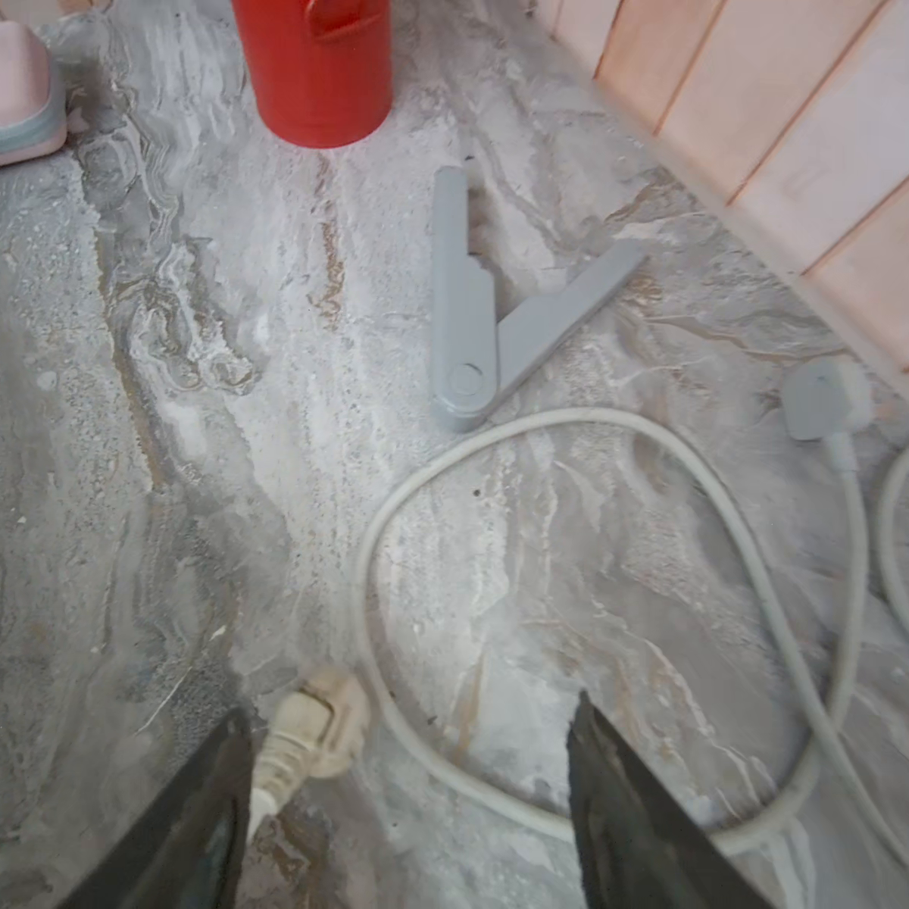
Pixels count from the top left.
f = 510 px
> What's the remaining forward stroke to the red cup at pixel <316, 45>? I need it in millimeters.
274
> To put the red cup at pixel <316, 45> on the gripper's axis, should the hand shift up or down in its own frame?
up
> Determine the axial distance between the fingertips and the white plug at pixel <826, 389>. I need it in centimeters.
16.8
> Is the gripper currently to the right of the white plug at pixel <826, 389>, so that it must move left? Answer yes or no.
no
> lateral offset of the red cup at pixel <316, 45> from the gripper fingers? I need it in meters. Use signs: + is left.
0.056
